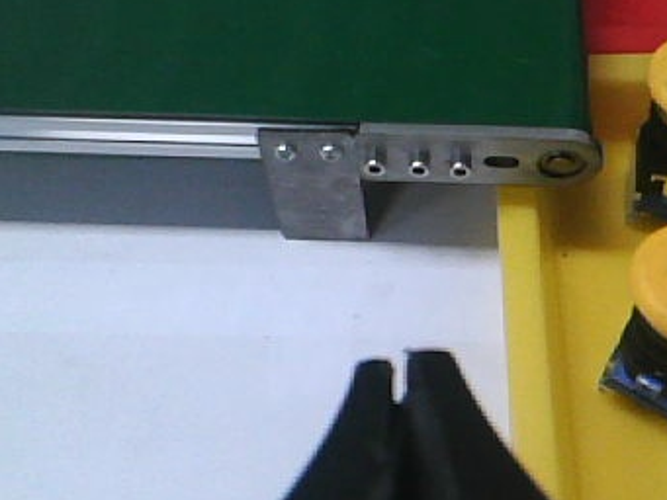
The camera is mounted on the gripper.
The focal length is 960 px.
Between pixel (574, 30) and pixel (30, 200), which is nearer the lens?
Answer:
pixel (574, 30)
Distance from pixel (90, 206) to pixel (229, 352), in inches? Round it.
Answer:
3
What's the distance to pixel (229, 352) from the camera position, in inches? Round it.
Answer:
14
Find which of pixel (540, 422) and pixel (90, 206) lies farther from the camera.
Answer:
pixel (90, 206)
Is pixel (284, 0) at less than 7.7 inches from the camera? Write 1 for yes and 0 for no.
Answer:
0
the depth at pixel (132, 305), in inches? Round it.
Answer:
15
